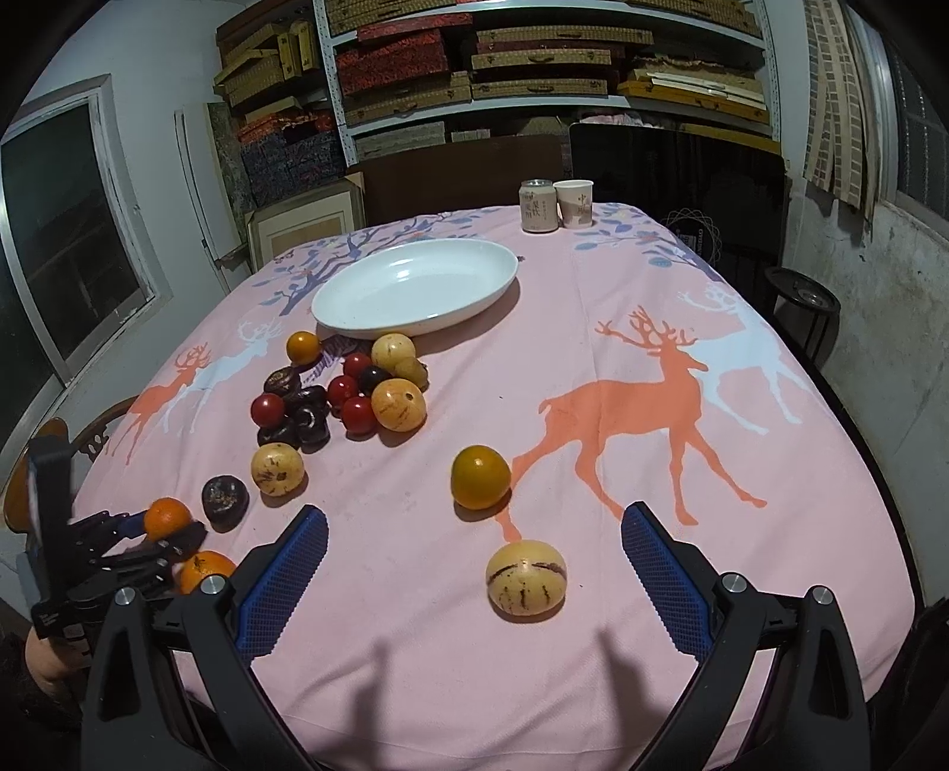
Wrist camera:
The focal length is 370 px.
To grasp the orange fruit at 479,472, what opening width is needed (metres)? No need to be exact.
0.04 metres wide.

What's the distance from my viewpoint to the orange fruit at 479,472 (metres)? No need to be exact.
Roughly 0.21 metres.

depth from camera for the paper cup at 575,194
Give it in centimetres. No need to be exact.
54 centimetres, roughly.

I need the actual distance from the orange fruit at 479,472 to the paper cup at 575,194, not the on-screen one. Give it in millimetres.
Best guess: 546 millimetres.

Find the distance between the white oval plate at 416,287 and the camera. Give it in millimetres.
I'd say 461 millimetres.

